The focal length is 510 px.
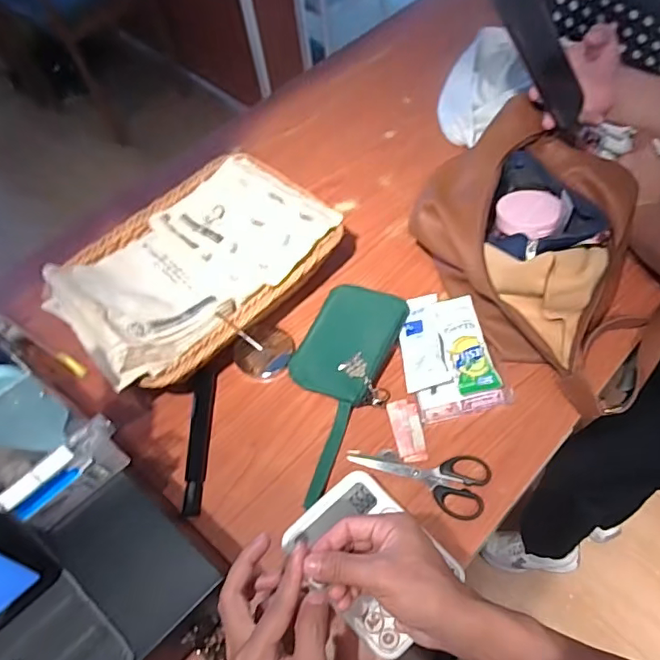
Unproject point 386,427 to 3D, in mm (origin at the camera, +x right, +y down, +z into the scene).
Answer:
(65, 110, 550)

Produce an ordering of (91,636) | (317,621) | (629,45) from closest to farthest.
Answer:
(317,621) < (91,636) < (629,45)

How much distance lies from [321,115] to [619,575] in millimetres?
1281

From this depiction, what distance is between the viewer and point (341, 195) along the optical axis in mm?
741

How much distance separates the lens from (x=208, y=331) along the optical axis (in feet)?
1.833

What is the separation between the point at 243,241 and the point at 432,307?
0.221 metres

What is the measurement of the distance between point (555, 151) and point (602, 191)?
0.243 feet

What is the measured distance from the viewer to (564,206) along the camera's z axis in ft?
1.918

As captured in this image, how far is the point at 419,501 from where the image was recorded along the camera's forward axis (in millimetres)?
490

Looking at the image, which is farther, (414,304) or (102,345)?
(414,304)

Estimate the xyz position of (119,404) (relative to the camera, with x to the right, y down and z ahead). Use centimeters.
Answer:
(-22.4, 8.9, 59.7)

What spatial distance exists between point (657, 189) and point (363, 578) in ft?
2.032

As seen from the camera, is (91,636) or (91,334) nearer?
(91,636)

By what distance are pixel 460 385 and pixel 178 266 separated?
0.334m

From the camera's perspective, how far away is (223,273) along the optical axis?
597 mm

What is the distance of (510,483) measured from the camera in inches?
19.27

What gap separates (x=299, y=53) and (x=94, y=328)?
1.998 meters

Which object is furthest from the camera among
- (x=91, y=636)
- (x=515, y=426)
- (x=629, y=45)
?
(x=629, y=45)

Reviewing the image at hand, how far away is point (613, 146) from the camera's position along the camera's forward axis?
2.235ft

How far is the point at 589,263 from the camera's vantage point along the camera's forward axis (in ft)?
1.689

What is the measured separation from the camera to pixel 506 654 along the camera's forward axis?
0.299 meters

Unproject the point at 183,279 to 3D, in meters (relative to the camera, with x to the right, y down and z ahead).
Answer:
(-0.150, -0.046, 0.604)
